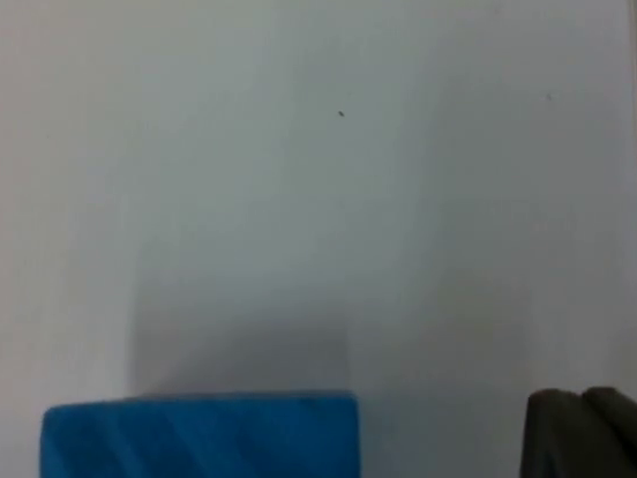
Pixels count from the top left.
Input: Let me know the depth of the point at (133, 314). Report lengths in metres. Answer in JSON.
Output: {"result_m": 0.165}
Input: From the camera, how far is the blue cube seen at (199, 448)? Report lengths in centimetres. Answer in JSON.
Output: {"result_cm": 10.9}
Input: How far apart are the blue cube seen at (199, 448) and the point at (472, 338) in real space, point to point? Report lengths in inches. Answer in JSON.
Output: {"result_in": 3.0}
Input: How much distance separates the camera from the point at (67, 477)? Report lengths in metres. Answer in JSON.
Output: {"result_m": 0.108}
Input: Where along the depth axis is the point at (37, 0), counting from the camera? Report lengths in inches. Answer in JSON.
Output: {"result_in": 7.2}
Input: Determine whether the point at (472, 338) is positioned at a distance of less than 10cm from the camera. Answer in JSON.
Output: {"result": false}
